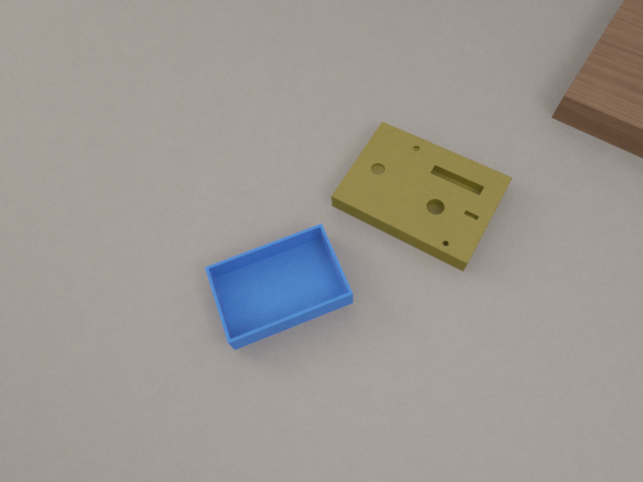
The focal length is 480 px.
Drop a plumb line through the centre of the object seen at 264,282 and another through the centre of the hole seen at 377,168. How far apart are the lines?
14.0cm
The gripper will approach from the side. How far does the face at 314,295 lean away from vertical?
90°
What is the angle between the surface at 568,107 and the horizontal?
90°
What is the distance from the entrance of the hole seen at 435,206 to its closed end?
0.9cm
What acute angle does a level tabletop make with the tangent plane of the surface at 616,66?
0°
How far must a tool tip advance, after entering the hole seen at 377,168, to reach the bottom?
0.4cm
